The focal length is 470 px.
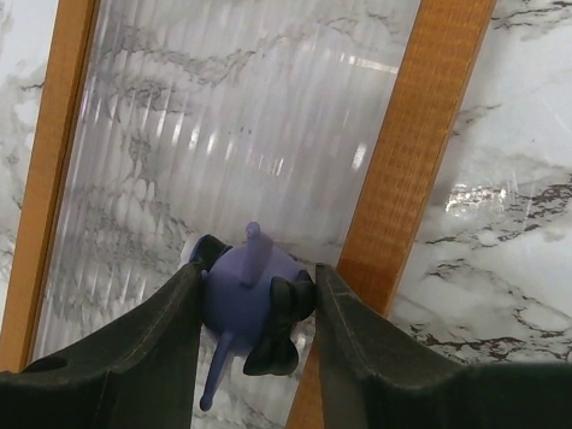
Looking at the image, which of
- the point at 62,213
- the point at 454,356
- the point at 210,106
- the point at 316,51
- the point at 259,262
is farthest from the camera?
the point at 62,213

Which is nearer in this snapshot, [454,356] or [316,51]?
[454,356]

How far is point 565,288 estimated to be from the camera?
147 millimetres

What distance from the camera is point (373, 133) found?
0.571 ft

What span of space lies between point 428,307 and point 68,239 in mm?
182

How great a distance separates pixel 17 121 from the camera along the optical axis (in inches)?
10.82

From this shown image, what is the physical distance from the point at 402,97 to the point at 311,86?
0.049 m

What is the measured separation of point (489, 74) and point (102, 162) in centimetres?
17.9

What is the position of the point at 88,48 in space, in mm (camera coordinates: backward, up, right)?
(-222, 79, -94)

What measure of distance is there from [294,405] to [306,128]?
0.104 m

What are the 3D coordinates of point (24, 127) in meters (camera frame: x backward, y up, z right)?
(-0.272, 0.051, -0.153)

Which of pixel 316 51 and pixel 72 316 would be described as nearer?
pixel 316 51

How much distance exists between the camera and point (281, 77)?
0.191m

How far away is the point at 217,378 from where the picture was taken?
0.460 ft

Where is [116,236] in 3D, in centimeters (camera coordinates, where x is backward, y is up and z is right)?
(-23.6, -1.1, -8.6)

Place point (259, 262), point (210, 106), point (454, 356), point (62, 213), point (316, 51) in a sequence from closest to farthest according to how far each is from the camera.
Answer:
1. point (259, 262)
2. point (454, 356)
3. point (316, 51)
4. point (210, 106)
5. point (62, 213)

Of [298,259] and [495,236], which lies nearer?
[495,236]

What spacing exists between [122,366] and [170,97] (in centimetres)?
16.6

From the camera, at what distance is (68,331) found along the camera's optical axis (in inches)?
9.75

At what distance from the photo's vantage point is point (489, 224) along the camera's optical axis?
0.515ft

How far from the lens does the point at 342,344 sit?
0.285ft

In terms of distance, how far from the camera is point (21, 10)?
0.270 metres

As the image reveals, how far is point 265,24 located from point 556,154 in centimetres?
11.9
